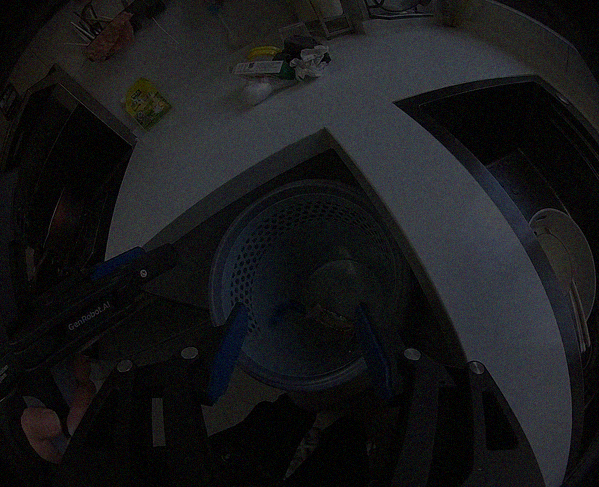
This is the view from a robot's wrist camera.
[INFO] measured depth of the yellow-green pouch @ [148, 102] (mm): 501
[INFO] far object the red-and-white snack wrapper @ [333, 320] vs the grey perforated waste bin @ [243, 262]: red-and-white snack wrapper
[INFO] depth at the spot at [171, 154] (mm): 380
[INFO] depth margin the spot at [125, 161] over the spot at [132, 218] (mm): 198
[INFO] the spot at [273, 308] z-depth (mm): 434
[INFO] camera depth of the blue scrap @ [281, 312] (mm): 451
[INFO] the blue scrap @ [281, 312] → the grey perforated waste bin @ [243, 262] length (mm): 146
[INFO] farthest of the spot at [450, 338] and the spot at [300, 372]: spot at [300, 372]
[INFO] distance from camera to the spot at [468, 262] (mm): 142
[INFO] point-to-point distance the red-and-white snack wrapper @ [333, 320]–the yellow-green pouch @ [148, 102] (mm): 850
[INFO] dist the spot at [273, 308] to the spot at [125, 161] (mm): 686
